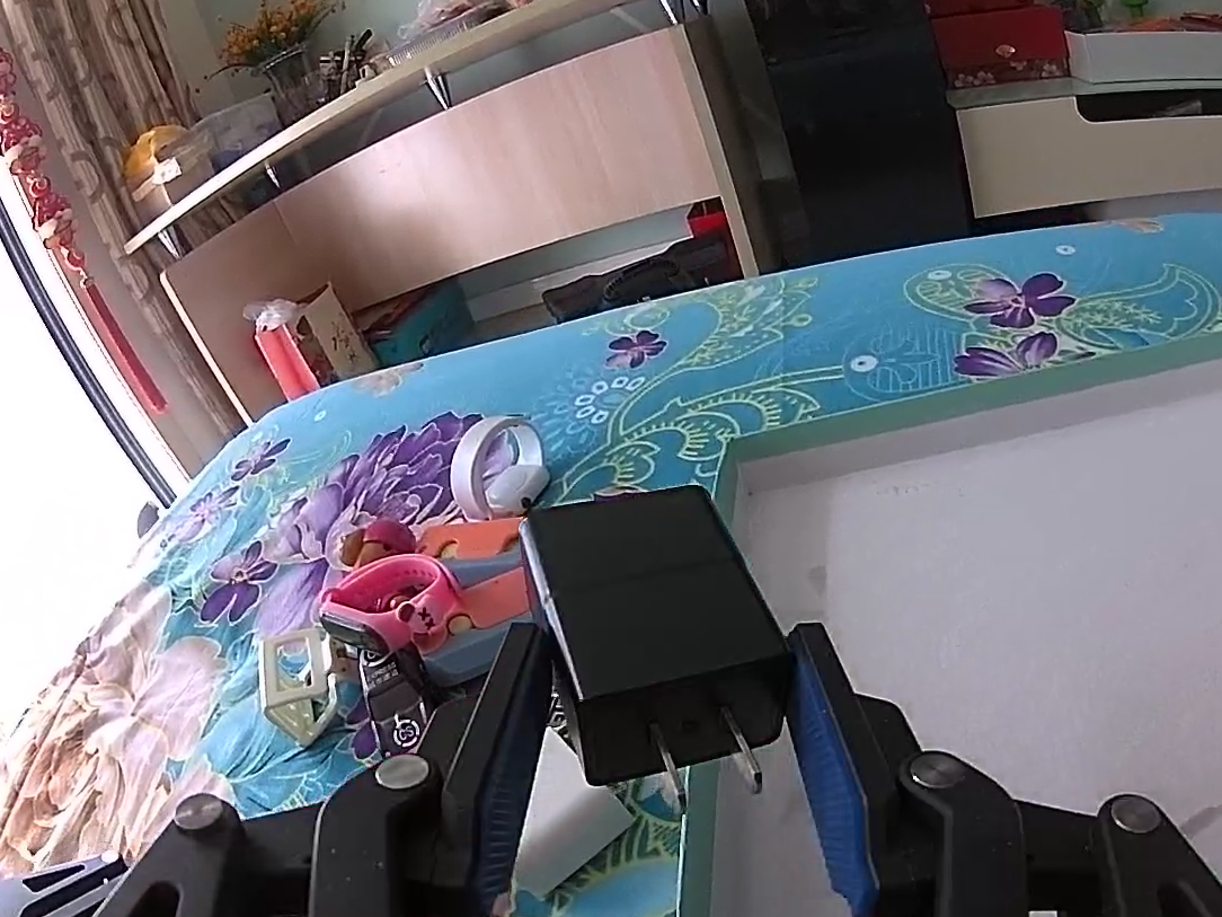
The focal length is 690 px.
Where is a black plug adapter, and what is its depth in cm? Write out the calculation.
Pixel: (651, 625)
Edge pixels: (557, 650), (764, 603)
Size in pixels = √((764 − 557)² + (650 − 603)²) = 212 px
True size ≈ 3.7 cm
Depth = focal length × true size ÷ size in pixels = 690 × 3.7 ÷ 212 = 12.0 cm
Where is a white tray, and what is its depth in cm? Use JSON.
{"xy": [1092, 579], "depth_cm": 21.1}
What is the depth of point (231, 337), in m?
1.407
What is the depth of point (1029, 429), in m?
0.278
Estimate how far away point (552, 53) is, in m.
1.471
